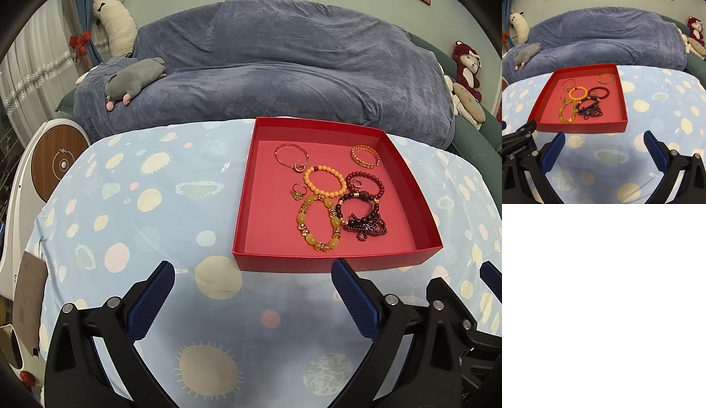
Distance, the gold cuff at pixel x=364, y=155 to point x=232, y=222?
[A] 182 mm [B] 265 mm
[B] 265 mm
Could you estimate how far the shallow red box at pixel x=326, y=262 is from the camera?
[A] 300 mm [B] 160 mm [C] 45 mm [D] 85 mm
[B] 160 mm
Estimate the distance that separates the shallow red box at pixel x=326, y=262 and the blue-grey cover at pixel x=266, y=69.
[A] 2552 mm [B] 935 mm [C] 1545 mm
[B] 935 mm
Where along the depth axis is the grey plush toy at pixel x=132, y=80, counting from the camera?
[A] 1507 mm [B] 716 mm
[B] 716 mm
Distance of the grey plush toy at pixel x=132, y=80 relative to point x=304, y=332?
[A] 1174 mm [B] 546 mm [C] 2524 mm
[A] 1174 mm
